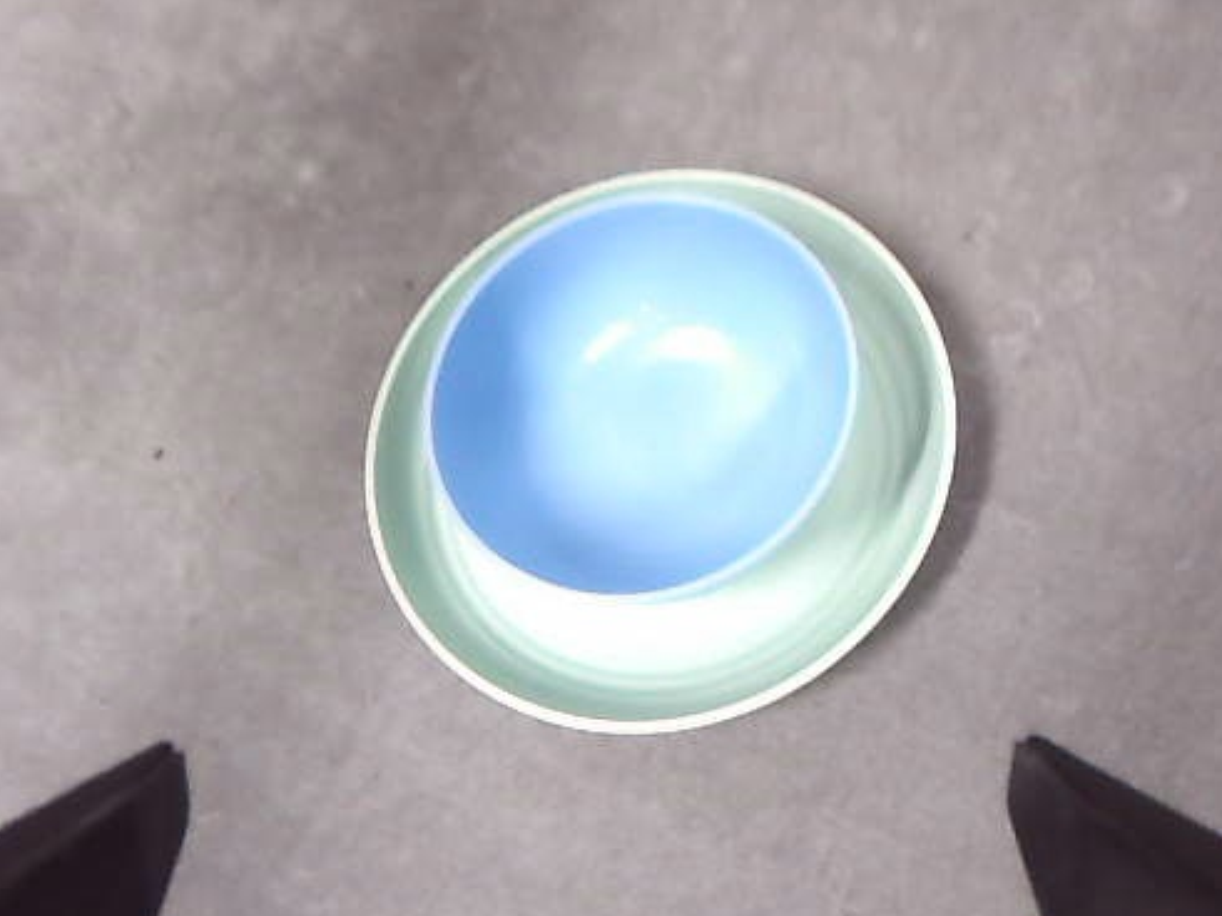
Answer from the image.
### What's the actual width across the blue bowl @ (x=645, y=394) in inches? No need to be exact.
Approximately 5 inches

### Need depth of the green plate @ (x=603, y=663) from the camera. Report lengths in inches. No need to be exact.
Approximately 15 inches

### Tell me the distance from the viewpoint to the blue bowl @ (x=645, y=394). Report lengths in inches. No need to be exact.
Approximately 16 inches

